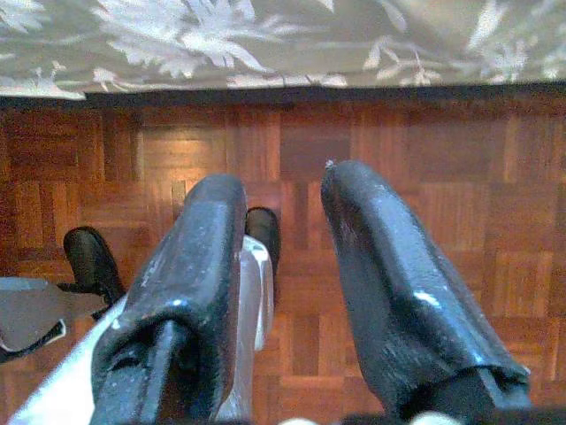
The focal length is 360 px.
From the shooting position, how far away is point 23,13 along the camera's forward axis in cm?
30.1

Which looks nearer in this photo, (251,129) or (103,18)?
(103,18)

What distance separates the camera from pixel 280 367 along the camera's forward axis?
0.731m

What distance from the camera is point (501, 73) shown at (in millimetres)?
438

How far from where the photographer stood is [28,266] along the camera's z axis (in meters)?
0.714

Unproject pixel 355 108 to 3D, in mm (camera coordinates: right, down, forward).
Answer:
(137, -183, 661)

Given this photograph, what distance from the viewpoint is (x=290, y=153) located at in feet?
2.211

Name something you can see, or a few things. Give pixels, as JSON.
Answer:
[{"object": "wooden parquet floor", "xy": [424, 222]}]

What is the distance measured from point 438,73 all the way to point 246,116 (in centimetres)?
35.0

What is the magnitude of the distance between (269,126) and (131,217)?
32.0cm

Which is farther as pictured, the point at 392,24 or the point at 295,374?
the point at 295,374

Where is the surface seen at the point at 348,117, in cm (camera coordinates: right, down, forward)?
(12.5, -16.8, 66.4)

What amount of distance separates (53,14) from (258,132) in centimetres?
40.1

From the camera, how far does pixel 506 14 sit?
330mm

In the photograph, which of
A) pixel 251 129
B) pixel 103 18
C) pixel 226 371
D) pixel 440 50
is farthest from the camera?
pixel 251 129

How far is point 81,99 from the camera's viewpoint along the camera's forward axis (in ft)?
1.578

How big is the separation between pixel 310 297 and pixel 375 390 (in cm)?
65.8

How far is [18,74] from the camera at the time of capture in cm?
40.3
